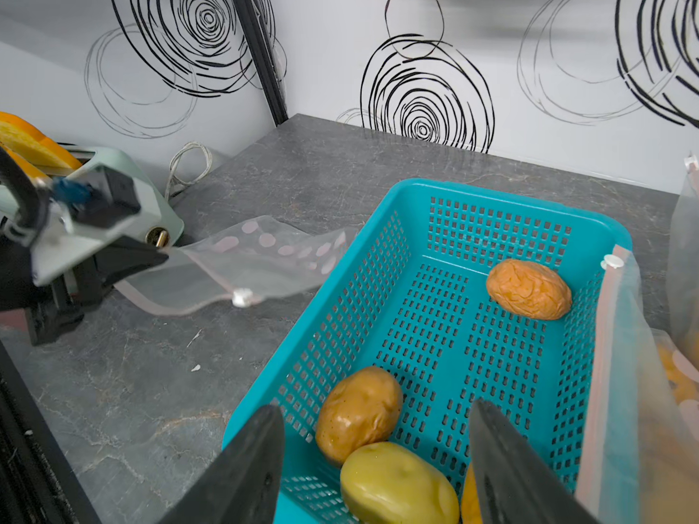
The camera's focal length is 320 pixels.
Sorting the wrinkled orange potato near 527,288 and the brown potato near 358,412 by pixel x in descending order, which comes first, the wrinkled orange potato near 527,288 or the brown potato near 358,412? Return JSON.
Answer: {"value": "the wrinkled orange potato"}
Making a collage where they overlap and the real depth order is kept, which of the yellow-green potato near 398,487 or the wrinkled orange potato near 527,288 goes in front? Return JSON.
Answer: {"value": "the yellow-green potato"}
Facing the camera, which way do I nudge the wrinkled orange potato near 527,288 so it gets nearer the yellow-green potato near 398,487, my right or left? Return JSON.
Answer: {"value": "right"}
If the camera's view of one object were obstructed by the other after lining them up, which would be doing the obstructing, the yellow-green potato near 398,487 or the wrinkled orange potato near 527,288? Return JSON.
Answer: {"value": "the yellow-green potato"}
